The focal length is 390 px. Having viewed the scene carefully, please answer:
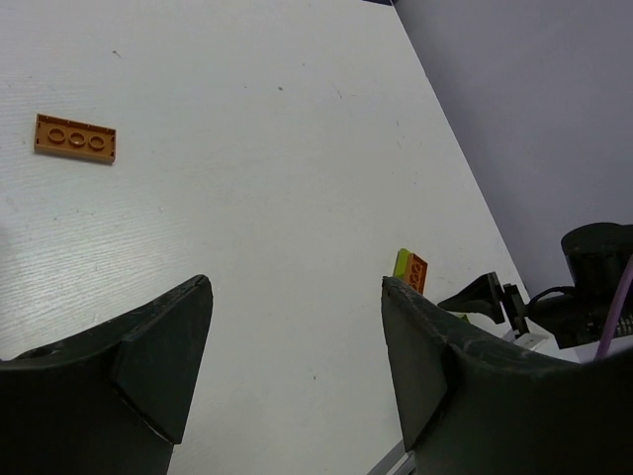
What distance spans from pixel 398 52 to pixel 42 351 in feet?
2.620

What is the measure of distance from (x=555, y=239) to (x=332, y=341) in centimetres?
54.3

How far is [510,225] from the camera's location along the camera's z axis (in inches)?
31.37

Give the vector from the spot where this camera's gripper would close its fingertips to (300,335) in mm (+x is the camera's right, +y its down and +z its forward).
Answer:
(-5, 90, 288)

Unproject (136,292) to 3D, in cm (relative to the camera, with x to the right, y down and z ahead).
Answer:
(-15.8, 4.7, 35.4)

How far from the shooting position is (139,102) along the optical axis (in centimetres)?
40.9

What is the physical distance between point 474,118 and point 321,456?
696mm

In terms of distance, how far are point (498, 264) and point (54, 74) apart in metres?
0.726

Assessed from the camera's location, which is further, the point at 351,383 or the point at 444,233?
the point at 444,233

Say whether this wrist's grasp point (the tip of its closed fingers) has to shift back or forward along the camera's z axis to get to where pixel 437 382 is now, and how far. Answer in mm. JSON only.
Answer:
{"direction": "back", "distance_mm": 67}

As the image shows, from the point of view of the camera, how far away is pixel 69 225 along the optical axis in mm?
338

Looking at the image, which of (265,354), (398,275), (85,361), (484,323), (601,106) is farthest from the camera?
(601,106)

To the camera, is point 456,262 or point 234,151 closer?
point 234,151

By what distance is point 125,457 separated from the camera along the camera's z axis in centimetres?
8.3

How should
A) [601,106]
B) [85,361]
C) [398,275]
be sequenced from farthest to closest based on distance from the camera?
[601,106] > [398,275] > [85,361]

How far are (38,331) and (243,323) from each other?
178 millimetres

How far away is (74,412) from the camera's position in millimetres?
65

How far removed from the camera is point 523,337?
1.366ft

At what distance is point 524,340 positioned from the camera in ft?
1.367

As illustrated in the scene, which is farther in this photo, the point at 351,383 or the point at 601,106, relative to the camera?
the point at 601,106

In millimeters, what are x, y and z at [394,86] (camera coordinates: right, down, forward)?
(153, -279, 698)

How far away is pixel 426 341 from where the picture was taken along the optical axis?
0.296ft

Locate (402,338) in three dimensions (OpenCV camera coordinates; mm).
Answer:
(28, 29, 115)

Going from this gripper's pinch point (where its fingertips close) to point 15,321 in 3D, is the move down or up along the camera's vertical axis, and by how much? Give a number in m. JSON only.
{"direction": "down", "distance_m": 0.045}

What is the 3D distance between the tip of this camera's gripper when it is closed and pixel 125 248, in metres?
0.267

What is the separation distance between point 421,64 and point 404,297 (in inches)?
33.59

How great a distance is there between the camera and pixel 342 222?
0.526 meters
